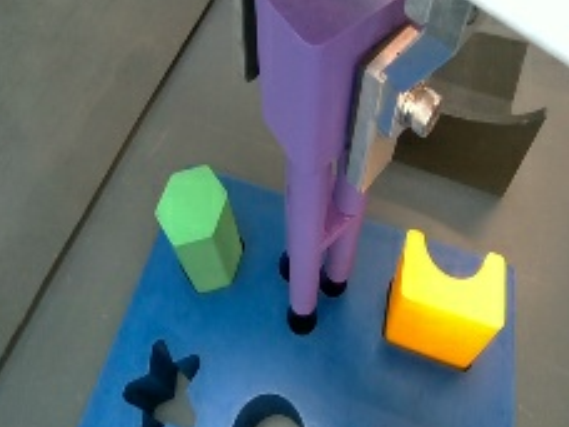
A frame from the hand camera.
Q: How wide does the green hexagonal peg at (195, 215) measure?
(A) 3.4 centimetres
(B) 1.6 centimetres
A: A
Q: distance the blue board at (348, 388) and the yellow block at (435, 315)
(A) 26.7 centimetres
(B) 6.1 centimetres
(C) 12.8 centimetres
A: B
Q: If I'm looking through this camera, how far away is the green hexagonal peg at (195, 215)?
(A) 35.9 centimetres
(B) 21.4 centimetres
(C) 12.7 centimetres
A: B
